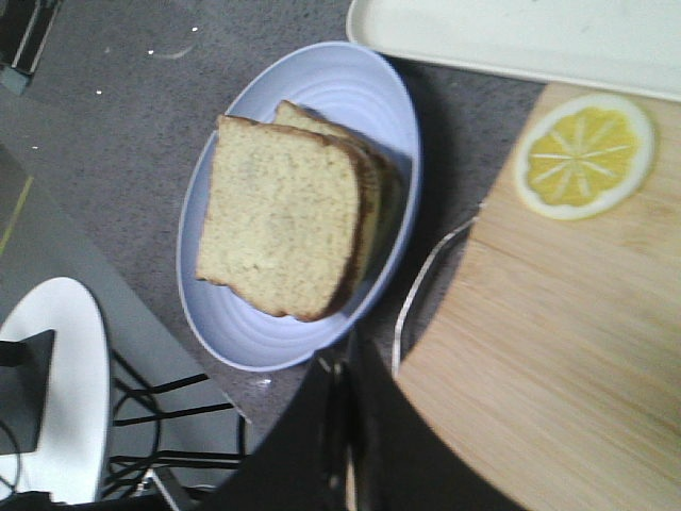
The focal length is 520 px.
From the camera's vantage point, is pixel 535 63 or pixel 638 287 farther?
pixel 535 63

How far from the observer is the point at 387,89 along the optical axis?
1.039 feet

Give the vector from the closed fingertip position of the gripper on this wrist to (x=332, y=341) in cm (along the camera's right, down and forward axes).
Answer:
(-0.6, 2.6, 19.5)

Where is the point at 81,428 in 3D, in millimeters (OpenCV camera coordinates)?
(-359, 260, 742)

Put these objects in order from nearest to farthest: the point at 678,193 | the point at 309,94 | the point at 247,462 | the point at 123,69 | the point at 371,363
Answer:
the point at 247,462 → the point at 371,363 → the point at 678,193 → the point at 309,94 → the point at 123,69

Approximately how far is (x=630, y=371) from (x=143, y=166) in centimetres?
48.0

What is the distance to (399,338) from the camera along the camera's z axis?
0.962ft

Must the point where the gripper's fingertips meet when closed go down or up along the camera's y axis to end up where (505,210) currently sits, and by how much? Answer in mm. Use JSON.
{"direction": "up", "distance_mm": 48}

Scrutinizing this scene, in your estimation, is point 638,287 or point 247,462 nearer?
point 247,462

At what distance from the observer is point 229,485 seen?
0.067m

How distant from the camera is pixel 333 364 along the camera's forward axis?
102mm

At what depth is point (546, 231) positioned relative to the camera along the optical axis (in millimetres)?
242

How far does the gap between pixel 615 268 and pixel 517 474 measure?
9.6cm

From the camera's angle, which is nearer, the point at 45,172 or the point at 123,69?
the point at 123,69

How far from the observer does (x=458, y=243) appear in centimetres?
28.6

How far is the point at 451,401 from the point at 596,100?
0.153 meters

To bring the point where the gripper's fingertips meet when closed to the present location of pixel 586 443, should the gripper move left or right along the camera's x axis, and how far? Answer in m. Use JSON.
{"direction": "right", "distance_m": 0.097}

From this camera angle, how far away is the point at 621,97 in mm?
230

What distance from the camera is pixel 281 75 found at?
0.387 metres

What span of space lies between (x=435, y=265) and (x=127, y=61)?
516 mm

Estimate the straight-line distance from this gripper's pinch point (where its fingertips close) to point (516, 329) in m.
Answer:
0.147

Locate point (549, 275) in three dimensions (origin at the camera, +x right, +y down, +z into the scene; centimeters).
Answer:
(9.5, 1.4, 23.7)

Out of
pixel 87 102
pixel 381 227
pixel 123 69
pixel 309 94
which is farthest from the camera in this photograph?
pixel 87 102

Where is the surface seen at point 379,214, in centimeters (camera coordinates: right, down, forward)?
(2.3, -1.6, 28.5)

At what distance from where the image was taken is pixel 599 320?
0.718ft

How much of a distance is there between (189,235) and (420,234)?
0.658 ft

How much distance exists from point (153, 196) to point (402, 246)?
0.323m
